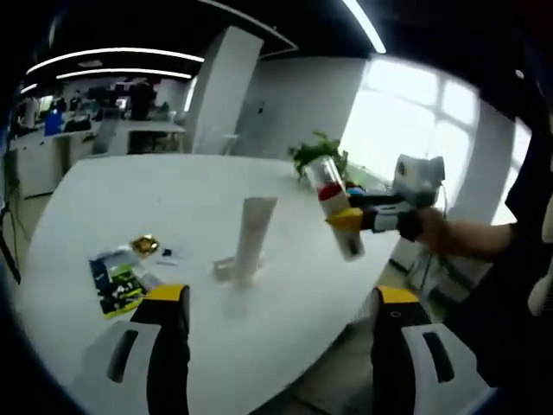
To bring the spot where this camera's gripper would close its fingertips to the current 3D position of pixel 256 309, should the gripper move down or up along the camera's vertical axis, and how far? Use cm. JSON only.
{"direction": "down", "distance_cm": 13.8}

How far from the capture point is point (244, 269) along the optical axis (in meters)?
0.319

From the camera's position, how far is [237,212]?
0.597m

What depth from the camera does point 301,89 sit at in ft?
8.697

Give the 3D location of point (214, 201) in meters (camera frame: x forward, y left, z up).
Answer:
(0.613, 0.231, 0.017)

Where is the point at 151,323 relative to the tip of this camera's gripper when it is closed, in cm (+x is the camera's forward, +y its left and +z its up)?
(-6.9, 5.6, -0.3)

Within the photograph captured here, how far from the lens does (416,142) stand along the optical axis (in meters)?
1.734

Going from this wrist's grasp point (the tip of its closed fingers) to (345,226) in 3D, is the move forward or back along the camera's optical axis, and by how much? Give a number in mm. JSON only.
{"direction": "forward", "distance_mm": 107}

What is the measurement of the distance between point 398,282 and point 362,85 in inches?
105.15

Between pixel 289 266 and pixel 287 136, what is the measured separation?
286.7 cm

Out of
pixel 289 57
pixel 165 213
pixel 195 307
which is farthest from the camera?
pixel 289 57

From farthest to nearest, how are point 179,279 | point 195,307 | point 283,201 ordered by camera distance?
point 283,201 → point 179,279 → point 195,307

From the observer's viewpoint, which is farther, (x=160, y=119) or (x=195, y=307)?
(x=160, y=119)

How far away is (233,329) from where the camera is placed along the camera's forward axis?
24.6cm

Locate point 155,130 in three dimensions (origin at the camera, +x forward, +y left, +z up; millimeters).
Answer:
(1805, 1616, 984)

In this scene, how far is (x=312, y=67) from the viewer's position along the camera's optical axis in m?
2.445

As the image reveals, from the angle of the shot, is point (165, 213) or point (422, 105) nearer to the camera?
point (165, 213)

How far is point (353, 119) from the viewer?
2236 millimetres

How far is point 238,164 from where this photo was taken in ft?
3.685

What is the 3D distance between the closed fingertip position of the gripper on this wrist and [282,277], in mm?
293

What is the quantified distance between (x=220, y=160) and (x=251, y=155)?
2546 mm

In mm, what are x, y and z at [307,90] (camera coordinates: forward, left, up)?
(2595, -435, 1931)

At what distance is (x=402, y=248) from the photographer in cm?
199.0

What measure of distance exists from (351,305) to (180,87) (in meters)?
5.296

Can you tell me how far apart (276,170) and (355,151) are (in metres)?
1.568

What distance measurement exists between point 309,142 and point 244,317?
9.131ft

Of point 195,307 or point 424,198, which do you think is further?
point 195,307
